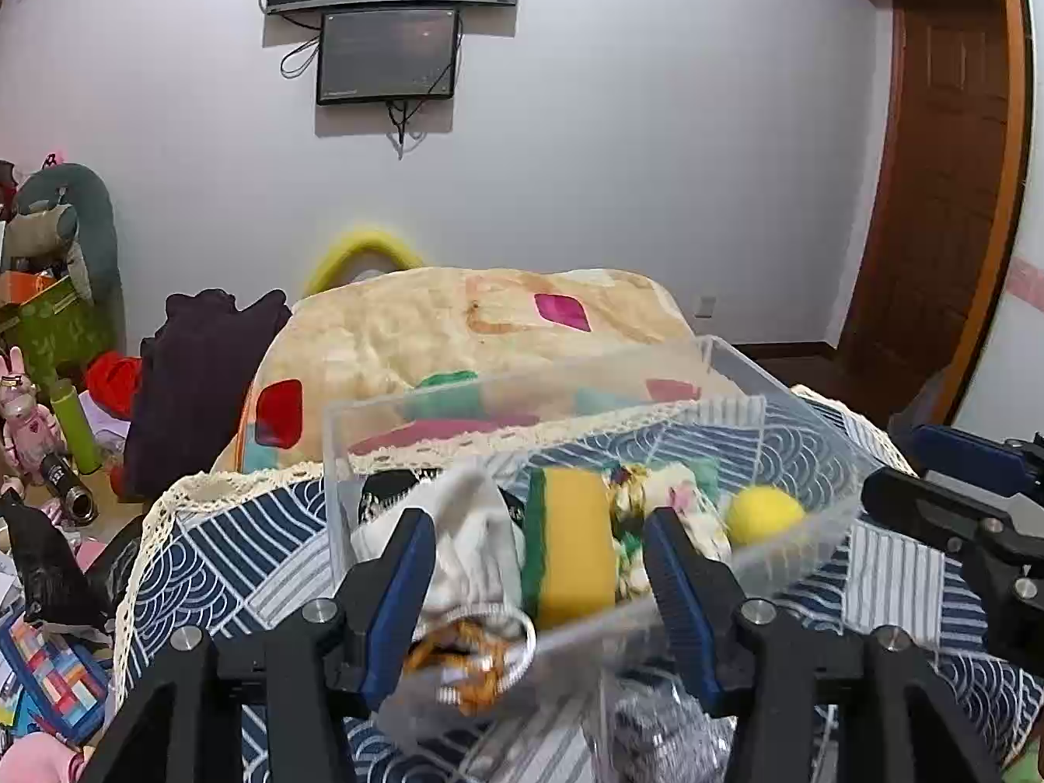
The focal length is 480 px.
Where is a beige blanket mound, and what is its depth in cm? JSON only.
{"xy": [478, 331], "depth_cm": 66.6}
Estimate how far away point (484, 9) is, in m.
1.053
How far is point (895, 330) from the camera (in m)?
1.698
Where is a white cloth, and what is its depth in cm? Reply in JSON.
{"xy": [464, 557], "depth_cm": 16.2}
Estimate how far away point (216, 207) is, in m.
1.128
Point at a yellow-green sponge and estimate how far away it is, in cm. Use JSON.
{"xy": [572, 542], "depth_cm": 16.1}
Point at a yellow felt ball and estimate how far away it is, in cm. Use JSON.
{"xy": [762, 513], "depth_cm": 22.4}
